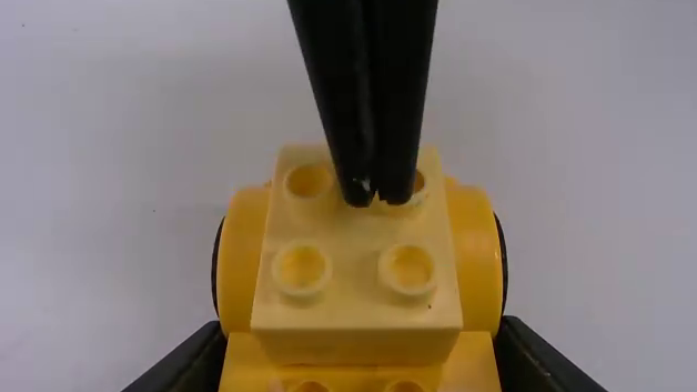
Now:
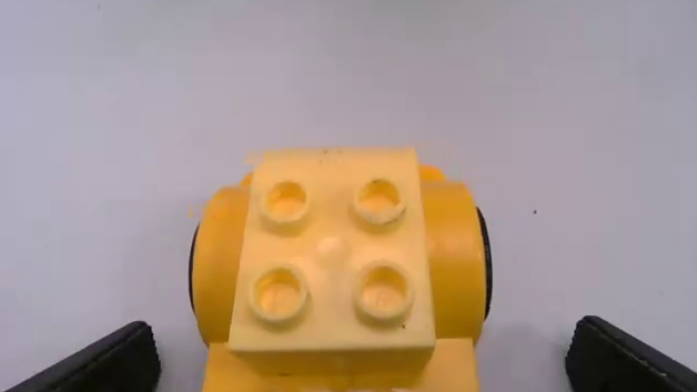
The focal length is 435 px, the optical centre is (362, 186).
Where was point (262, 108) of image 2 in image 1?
[155, 111]
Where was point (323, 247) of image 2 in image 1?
moved
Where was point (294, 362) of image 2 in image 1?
moved
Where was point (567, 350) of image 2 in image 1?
moved
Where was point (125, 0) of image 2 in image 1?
[53, 19]
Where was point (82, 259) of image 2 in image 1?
out of view
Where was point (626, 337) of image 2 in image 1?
on the gripper
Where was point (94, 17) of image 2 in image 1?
[20, 32]
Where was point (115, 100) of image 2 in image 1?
[20, 103]
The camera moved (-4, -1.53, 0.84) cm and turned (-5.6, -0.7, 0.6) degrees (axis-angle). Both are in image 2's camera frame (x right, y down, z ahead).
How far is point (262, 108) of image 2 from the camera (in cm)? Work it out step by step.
In image 1: (155, 111)
Lens distortion: small
Corrected for the turn = (155, 111) rotated by (5.6, 0.7, -0.6) degrees = (156, 69)
Disparity in x = 156 − 262 = -106 px
Pixels from centre = 156 − 362 = -206 px
Depth = (focal length × move right − pixels from centre × move ahead) ÷ disparity = (435 × (-4) − (-206) × 0.84) ÷ (-106) = (-1740 − (-173.04)) ÷ (-106) = -1566.96 ÷ (-106) = 14.8 cm
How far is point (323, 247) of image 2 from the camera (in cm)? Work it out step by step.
In image 1: it moved, so can't triangulate
Estimated depth ≈ 7.5 cm
